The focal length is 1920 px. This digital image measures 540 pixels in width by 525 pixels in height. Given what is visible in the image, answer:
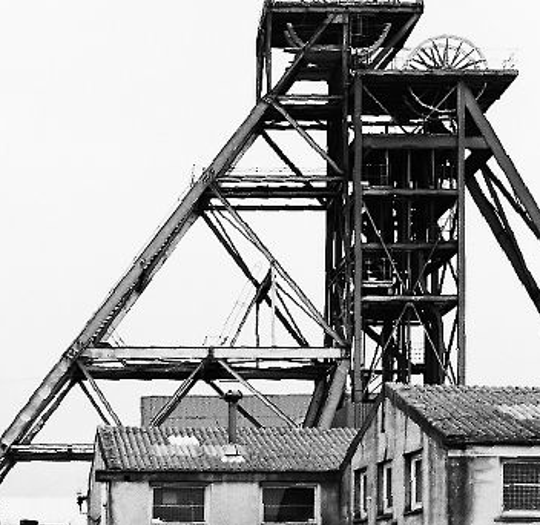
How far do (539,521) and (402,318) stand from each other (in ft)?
113

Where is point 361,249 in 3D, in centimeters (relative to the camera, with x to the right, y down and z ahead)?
(296, -42, 6225)

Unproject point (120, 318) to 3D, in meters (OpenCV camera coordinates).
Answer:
(-4.96, 1.86, 64.18)

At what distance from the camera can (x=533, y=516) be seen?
29.6m

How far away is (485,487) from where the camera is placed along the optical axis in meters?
29.5

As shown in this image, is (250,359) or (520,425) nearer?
(520,425)

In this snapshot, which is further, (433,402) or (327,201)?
(327,201)

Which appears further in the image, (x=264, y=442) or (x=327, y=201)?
(x=327, y=201)

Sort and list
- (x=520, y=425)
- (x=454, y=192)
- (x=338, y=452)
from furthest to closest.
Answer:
(x=454, y=192) > (x=338, y=452) > (x=520, y=425)

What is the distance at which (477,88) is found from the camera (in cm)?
6310

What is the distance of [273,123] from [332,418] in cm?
1127

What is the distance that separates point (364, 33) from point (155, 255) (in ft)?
35.0

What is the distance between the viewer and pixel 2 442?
207 ft

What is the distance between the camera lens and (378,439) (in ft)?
119

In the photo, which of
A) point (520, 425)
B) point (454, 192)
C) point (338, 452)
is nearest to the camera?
point (520, 425)

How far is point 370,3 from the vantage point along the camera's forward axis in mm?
65529

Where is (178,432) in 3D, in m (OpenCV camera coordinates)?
(-2.11, 3.93, 44.64)

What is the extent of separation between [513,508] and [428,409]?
3.18 meters

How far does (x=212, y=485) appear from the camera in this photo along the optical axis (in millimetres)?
40772

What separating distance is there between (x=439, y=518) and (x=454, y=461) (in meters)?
1.14

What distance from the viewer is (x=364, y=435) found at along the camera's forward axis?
38.0 meters

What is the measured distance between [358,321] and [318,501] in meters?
21.6

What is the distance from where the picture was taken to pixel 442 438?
29.8m
